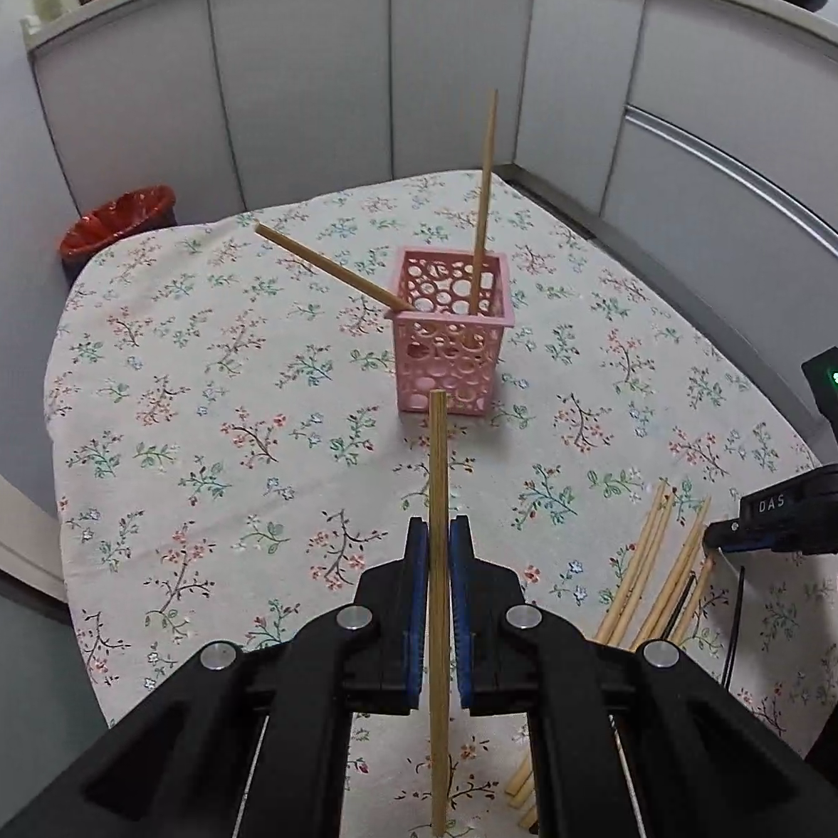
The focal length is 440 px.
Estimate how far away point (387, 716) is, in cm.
21.0
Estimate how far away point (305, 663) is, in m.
0.06
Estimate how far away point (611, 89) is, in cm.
73.6
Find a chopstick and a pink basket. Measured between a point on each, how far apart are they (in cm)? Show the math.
Chopstick: at (377, 293), depth ≈ 23.4 cm
Pink basket: at (448, 347), depth ≈ 27.6 cm
Offset in the image plane ≈ 4.6 cm
Depth offset = 27.6 − 23.4 = 4.2 cm
Total distance = √(offset in the image plane² + depth offset²) = √(4.6² + 4.2²) = 6.2 cm
